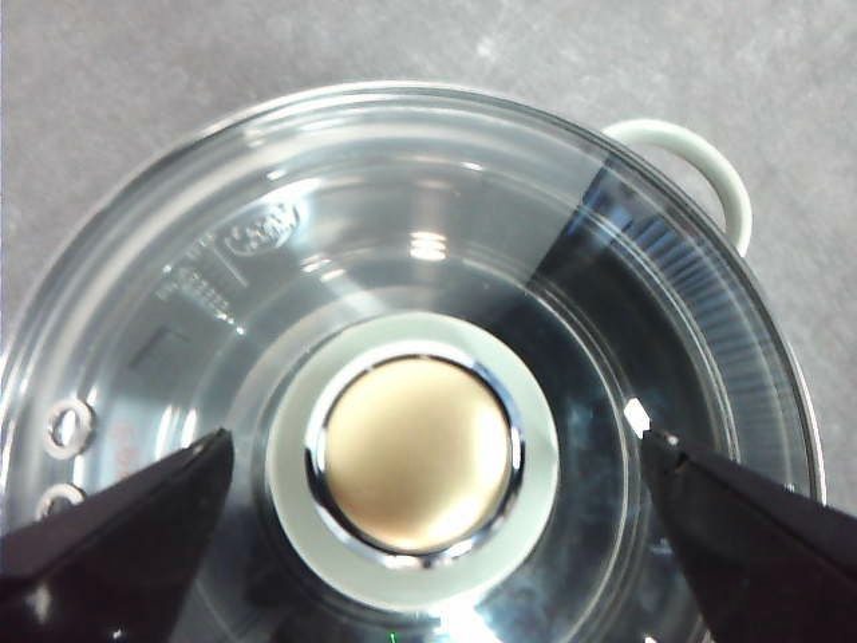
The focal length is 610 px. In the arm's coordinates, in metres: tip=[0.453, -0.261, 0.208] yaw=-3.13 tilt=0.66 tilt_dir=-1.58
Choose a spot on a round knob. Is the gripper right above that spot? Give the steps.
Round knob: pixel (418, 445)
Going straight down, the gripper lands at: (438, 445)
Offset right in the picture ≈ -0.004 m
Offset up in the picture ≈ 0.000 m
Picture right, in the arm's axes = (cos(yaw), sin(yaw)) = (cos(-3.13), sin(-3.13)) = (-1.000, -0.012)
Picture up, in the arm's axes = (-sin(yaw), cos(yaw)) = (0.012, -1.000)
Move = offset right × picture right + offset up × picture up = -0.004 × (-1.000, -0.012) + 0.000 × (0.012, -1.000) = (0.004, 0.000) m
Target = tip + move = (0.453, -0.261) + (0.004, 0.000) = (0.457, -0.261) m
Length of the move = √(0.004² + 0.000²) = 0.004 m
Lined up (within 0.02 m)? 0.004 < 0.02, so yes
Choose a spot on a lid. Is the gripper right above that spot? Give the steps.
Lid: pixel (350, 235)
Going straight down, the gripper lands at: (438, 445)
Offset right in the picture ≈ -0.032 m
Offset up in the picture ≈ 0.088 m
Picture right, in the arm's axes = (cos(yaw), sin(yaw)) = (cos(-3.13), sin(-3.13)) = (-1.000, -0.012)
Picture up, in the arm's axes = (-sin(yaw), cos(yaw)) = (0.012, -1.000)
Move = offset right × picture right + offset up × picture up = -0.032 × (-1.000, -0.012) + 0.088 × (0.012, -1.000) = (0.033, -0.088) m
Target = tip + move = (0.453, -0.261) + (0.033, -0.088) = (0.486, -0.349) m
Length of the move = √(0.033² + (-0.088)²) = 0.094 m
Lined up (within 0.02 m)? 0.094 ≥ 0.02, so no
